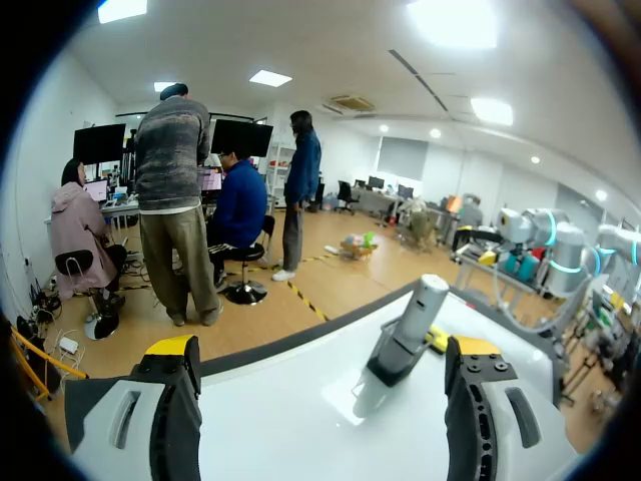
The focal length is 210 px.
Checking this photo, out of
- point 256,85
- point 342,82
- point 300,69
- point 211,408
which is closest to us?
point 211,408

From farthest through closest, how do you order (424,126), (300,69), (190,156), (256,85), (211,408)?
(424,126)
(256,85)
(300,69)
(190,156)
(211,408)

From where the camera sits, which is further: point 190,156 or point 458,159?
point 458,159

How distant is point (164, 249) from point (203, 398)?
1.059 m

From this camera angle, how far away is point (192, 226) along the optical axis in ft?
3.114

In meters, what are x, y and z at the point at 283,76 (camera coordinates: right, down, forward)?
(-0.686, -2.810, 2.584)

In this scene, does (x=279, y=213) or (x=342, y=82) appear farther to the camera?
(x=279, y=213)

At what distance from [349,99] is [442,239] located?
142.45 inches

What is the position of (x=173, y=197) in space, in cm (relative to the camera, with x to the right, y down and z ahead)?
(-74.0, -24.5, 81.9)

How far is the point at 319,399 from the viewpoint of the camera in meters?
0.265

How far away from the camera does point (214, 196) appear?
176.9 centimetres

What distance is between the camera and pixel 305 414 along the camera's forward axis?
0.769 feet

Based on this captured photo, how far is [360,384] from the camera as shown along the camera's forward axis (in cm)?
30.1

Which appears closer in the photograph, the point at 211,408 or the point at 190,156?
the point at 211,408

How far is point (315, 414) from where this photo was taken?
0.778 feet

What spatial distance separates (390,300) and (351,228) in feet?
12.165

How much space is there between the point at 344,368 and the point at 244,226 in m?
1.241

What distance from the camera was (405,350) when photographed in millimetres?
269

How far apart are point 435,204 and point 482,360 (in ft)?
16.815

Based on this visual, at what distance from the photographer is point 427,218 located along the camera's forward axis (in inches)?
133.45

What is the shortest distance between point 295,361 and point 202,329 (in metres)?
1.248

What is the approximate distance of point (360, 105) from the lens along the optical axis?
3.585m

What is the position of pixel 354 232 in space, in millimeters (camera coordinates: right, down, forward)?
(532, -287, 3980)
